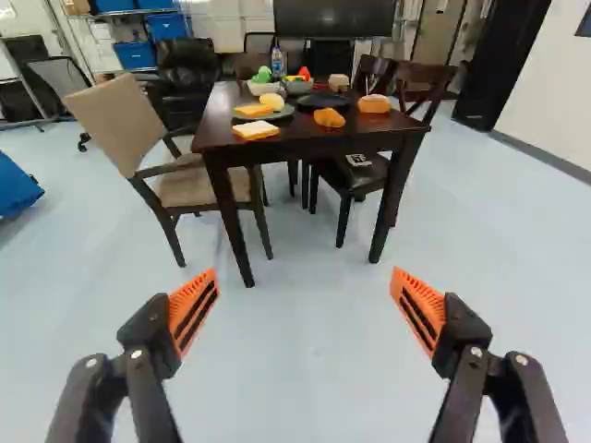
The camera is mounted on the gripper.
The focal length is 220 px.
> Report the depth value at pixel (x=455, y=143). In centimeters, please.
267.9 centimeters
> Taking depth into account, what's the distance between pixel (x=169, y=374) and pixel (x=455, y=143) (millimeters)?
3409 millimeters
